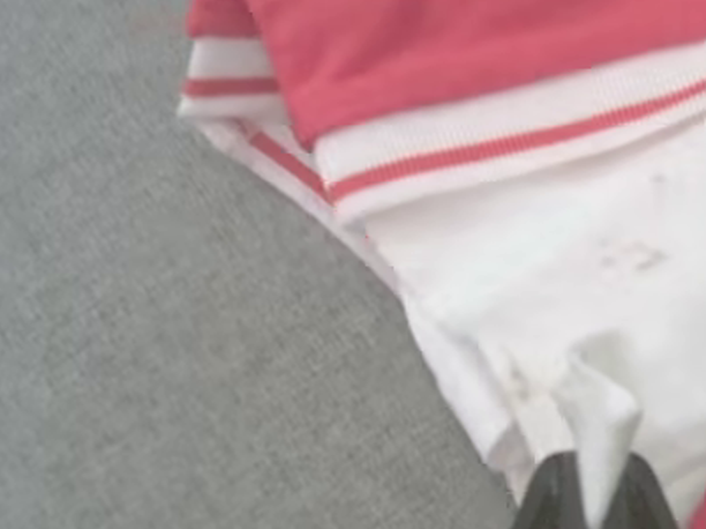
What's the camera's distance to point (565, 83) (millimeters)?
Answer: About 162 millimeters.
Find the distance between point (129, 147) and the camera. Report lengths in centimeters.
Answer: 21.2 centimeters or so.
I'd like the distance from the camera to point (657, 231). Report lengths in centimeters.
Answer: Its depth is about 13.6 centimeters.
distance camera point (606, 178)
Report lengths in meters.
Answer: It's roughly 0.151 meters from the lens.
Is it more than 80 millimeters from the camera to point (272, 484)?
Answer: Yes
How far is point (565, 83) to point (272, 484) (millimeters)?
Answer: 91 millimeters
